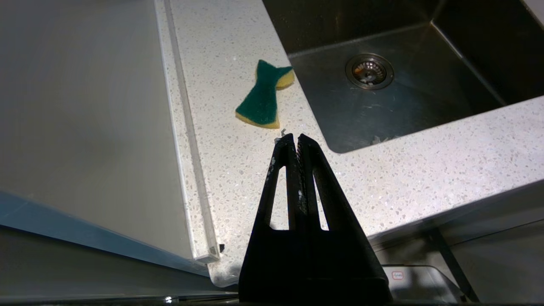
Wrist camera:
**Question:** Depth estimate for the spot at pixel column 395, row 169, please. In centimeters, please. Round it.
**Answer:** Approximately 31 cm.

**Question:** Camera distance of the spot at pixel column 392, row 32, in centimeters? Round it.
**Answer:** Approximately 72 cm.

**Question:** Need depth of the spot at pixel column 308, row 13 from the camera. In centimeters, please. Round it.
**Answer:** Approximately 62 cm.

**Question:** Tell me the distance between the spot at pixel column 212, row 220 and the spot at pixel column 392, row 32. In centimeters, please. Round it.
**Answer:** Approximately 70 cm.

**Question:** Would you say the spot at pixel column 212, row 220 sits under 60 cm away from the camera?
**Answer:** Yes.

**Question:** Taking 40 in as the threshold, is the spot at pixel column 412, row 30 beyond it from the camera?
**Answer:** No.

